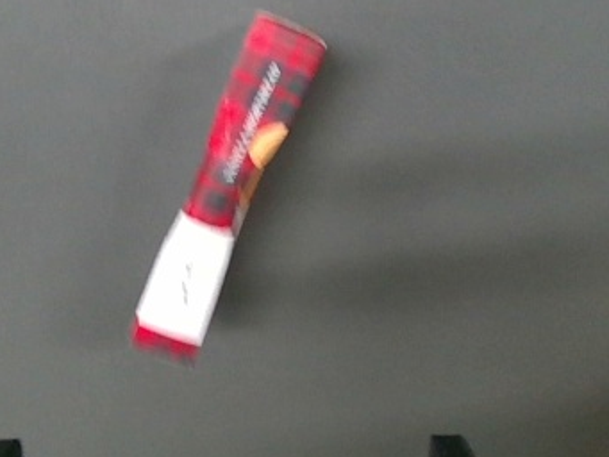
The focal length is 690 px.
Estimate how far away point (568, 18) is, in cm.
46.7
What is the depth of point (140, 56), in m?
0.47
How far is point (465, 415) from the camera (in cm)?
54.5
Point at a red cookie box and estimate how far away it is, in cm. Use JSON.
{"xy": [233, 207], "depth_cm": 39.6}
